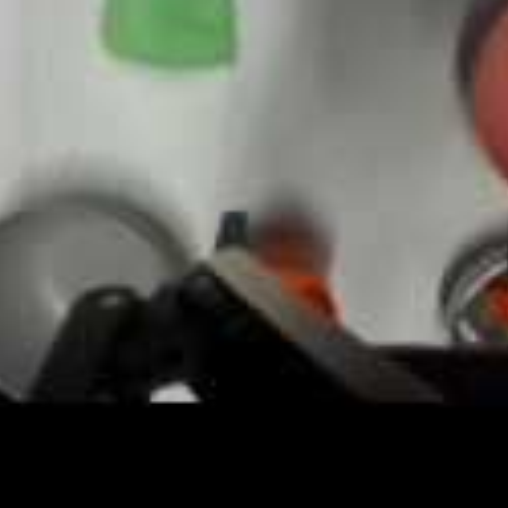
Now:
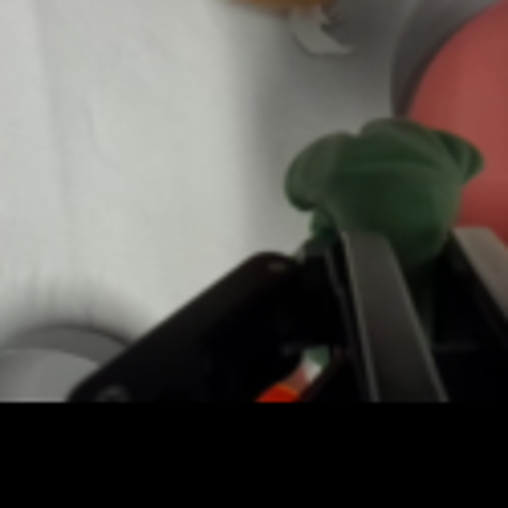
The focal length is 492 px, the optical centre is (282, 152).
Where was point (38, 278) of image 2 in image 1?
[79, 148]
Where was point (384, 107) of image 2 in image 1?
[450, 40]
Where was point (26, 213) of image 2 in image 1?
[80, 81]
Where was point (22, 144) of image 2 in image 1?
[90, 10]
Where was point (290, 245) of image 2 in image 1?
[330, 159]
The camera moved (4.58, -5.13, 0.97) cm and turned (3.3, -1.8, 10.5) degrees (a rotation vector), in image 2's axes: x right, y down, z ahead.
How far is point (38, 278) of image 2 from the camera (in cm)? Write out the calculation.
Match in image 1: (79, 148)
Lens distortion: small
With the camera's turn undone = (79, 148) rotated by (-3.3, 1.8, -10.5) degrees = (101, 211)
Shift in y = 211 - 278 = -67 px
Pixels from centre = 211 - 152 = 59 px
Depth = (focal length × move down - pixels from centre × move ahead) / shift = (492 × (-5.13) - 59 × 0.97) / (-67) = (-2523.96 - 57.23) / (-67) = -2581.19 / (-67) = 38.5 cm
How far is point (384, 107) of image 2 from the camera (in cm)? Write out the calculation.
Match in image 1: (450, 40)
Lens distortion: small
With the camera's turn undone = (450, 40) rotated by (-3.3, 1.8, -10.5) degrees = (444, 38)
Shift in y = 38 - 107 = -69 px
Pixels from centre = 38 - 152 = -114 px
Depth = (focal length × move down - pixels from centre × move ahead) / shift = (492 × (-5.13) - (-114) × 0.97) / (-69) = (-2523.96 - (-110.58)) / (-69) = -2413.38 / (-69) = 35.0 cm
